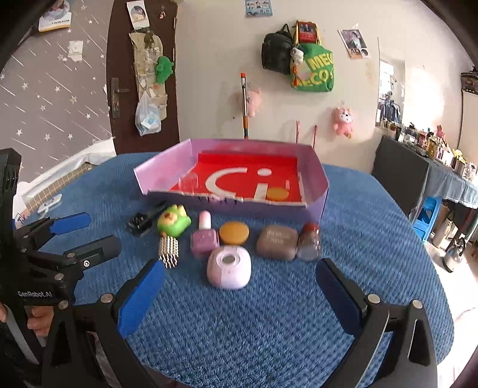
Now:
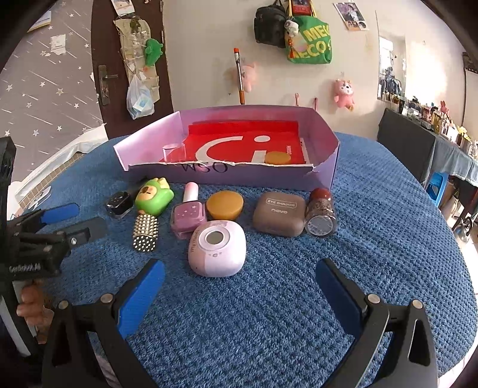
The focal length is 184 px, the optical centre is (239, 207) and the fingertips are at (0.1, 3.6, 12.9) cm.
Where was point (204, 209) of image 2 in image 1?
[218, 236]
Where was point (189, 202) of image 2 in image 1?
[205, 229]
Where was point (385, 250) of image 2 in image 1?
[361, 272]
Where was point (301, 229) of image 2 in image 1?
[293, 255]
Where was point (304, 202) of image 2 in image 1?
[297, 234]
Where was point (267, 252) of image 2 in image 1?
[267, 272]
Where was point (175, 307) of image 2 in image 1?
[195, 311]
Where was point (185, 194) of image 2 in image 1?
[200, 221]
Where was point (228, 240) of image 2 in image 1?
[238, 261]
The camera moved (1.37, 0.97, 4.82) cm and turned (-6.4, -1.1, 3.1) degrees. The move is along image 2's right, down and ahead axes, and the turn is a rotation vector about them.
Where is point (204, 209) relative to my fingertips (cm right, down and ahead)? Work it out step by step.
Same point in image 1: (218, 236)
Lens distortion: small
Corrected for the turn = (218, 236) rotated by (6.4, 1.1, -3.1) degrees = (223, 216)
Parallax in x = 223 - 204 = 19 px
Pixels from centre = 223 - 239 = -16 px
Depth = (focal length · move right - pixels from centre · move ahead) / parallax = (184 · 1.37 - (-16) · 4.82) / 19 = (252.08 - (-77.12)) / 19 = 329.2 / 19 = 17.3 cm
Right of the camera = (x - centre x) · depth / focal length = (204 - 239) · 17.3 / 184 = -3.3 cm
Down from the camera = (y - centre y) · depth / focal length = (209 - 207) · 17.3 / 184 = 0.2 cm
From the fingertips = (right, down, depth) - fingertips = (-3.3, 0.2, 17.3) - (0.1, 3.6, 12.9) = (-3.4, -3.4, 4.4) cm
Between the fingers? no
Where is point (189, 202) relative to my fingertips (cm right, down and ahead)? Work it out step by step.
Same point in image 1: (205, 229)
Lens distortion: small
Corrected for the turn = (205, 229) rotated by (6.4, 1.1, -3.1) degrees = (210, 210)
Parallax in x = 210 - 189 = 21 px
Pixels from centre = 210 - 239 = -29 px
Depth = (focal length · move right - pixels from centre · move ahead) / parallax = (184 · 1.37 - (-29) · 4.82) / 21 = (252.08 - (-139.78)) / 21 = 391.86 / 21 = 18.7 cm
Right of the camera ≈ -5.3 cm
Down from the camera ≈ -0.5 cm
From the fingertips = (right, down, depth) - fingertips = (-5.3, -0.5, 18.7) - (0.1, 3.6, 12.9) = (-5.4, -4.1, 5.8) cm
Between the fingers? no
